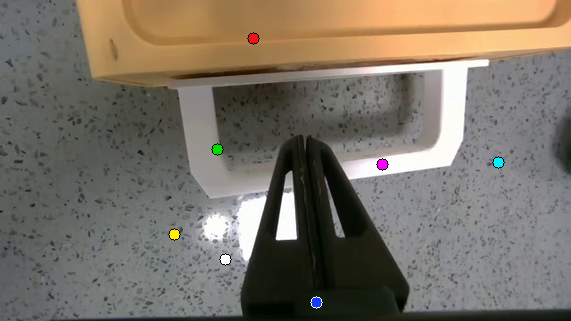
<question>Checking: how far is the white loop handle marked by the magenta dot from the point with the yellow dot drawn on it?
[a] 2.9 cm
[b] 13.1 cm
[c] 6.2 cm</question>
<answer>[b]</answer>
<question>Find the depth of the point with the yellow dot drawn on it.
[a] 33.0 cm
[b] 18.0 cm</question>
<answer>[b]</answer>
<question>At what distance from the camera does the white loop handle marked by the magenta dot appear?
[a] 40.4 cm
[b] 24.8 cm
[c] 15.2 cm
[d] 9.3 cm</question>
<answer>[c]</answer>
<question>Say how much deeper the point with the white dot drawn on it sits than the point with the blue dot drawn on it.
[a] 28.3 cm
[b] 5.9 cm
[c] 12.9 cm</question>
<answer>[c]</answer>
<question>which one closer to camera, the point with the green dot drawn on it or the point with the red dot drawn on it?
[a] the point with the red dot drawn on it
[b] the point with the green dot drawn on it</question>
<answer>[a]</answer>
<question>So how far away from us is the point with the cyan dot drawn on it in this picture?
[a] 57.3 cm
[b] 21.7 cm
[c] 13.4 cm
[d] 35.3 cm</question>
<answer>[b]</answer>
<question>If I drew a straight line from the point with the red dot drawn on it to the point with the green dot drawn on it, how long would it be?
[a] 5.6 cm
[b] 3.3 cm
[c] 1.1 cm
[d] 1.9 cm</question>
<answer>[a]</answer>
